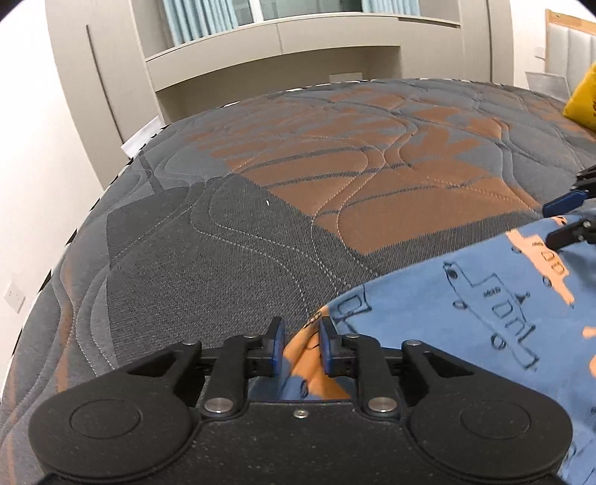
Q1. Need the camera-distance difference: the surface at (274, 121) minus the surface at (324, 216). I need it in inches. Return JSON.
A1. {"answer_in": 11.8}

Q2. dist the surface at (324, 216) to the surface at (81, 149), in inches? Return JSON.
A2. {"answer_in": 66.4}

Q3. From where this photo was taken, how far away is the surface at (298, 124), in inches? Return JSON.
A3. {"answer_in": 20.2}

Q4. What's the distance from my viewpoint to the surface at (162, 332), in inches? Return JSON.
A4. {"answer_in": 7.4}

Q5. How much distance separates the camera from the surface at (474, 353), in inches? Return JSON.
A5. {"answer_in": 4.9}

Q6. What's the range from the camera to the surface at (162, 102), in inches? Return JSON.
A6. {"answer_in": 47.5}

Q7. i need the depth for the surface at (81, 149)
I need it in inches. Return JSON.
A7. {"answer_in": 45.2}

